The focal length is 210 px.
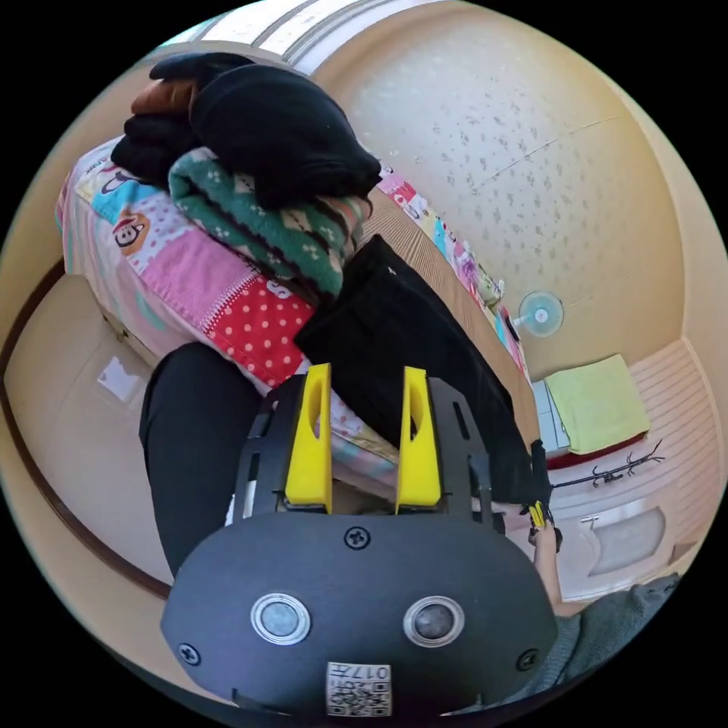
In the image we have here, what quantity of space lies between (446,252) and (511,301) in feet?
3.46

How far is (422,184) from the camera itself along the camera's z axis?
1.27 metres

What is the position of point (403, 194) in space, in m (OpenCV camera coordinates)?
(0.235, -1.114, 1.067)

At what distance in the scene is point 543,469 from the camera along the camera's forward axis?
2.819 feet

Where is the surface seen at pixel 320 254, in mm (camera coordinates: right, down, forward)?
(-57, -145, 239)

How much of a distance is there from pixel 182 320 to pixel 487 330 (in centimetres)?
121.6

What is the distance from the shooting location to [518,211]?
1140 millimetres

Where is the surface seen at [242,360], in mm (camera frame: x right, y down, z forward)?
(-154, -14, 240)

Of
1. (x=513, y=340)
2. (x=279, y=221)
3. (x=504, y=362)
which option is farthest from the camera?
(x=513, y=340)

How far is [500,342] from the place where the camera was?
1.17 metres

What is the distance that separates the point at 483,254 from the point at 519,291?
502mm

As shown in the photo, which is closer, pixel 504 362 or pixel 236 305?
pixel 236 305

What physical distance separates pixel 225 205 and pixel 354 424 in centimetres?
36.6

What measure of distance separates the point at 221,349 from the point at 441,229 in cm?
164.4

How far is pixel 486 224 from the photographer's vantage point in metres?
1.33

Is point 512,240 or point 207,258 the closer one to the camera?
point 207,258

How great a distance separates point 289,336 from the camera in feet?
0.90

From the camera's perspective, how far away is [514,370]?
1.16 metres

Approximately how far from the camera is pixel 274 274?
0.916 ft

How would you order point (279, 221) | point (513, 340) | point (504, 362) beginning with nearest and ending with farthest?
point (279, 221)
point (504, 362)
point (513, 340)

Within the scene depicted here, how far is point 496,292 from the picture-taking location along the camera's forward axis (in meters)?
1.24

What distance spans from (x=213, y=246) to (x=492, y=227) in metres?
1.93

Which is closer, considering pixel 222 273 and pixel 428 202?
pixel 222 273
